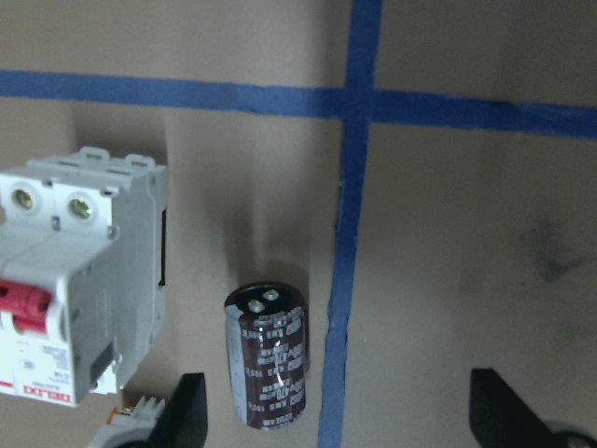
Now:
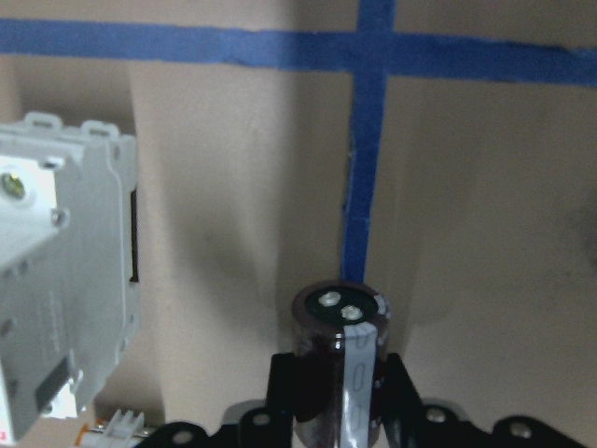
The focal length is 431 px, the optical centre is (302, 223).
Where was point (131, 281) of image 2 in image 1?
[160, 284]
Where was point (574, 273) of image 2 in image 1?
[527, 284]
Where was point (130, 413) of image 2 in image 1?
[153, 399]
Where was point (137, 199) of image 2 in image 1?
[166, 216]
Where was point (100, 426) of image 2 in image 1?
[127, 409]
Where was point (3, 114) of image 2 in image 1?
[60, 146]
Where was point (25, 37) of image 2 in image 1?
[82, 88]
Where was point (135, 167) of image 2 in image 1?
[166, 191]
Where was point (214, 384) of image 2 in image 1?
[225, 374]
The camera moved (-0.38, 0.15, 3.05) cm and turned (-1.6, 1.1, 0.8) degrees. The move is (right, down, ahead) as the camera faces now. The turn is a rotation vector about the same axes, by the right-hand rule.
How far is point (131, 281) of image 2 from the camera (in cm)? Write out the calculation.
In image 1: (160, 284)
Lens distortion: small
With the camera's turn undone = (160, 284) rotated by (1.6, -1.1, -0.8) degrees = (152, 274)
Parallax in x = 152 - 131 = 21 px
Pixels from centre = 152 - 302 = -150 px
Depth = (focal length * move right - pixels from centre * move ahead) / parallax = (431 * (-0.38) - (-150) * 3.05) / 21 = (-163.78 - (-457.5)) / 21 = 293.72 / 21 = 14.0 cm
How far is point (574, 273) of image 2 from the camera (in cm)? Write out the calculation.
In image 1: (527, 284)
Lens distortion: small
With the camera's turn undone = (527, 284) rotated by (1.6, -1.1, -0.8) degrees = (517, 268)
Parallax in x = 517 - 574 = -57 px
Pixels from centre = 517 - 302 = 215 px
Depth = (focal length * move right - pixels from centre * move ahead) / parallax = (431 * (-0.38) - 215 * 3.05) / (-57) = (-163.78 - 655.75) / (-57) = -819.53 / (-57) = 14.4 cm
